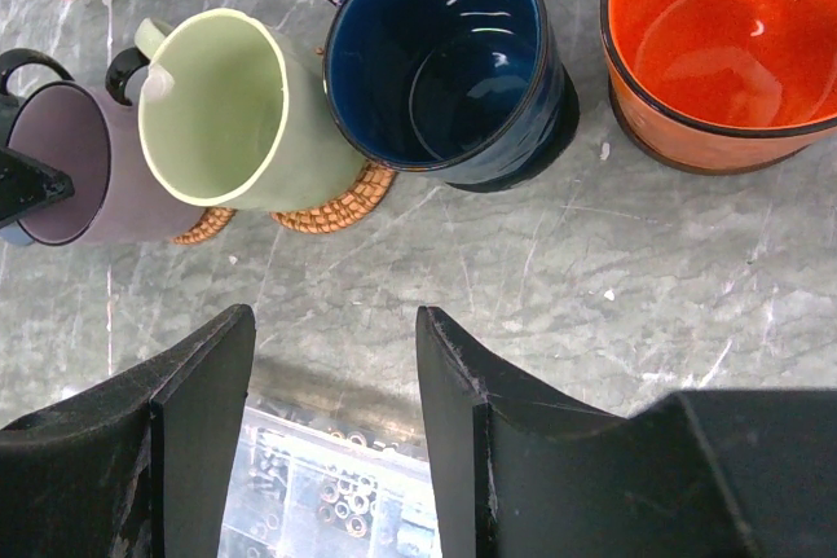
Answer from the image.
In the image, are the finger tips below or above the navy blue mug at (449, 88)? Below.
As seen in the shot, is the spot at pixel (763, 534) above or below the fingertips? Below.
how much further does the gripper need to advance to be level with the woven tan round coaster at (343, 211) Approx. 13.9 cm.
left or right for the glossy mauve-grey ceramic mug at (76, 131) Left.
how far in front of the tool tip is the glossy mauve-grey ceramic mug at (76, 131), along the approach Approx. 18.0 cm.
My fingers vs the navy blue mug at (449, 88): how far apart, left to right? Right: 5.4 cm.
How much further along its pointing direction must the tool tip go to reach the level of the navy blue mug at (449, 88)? Approx. 16.7 cm.
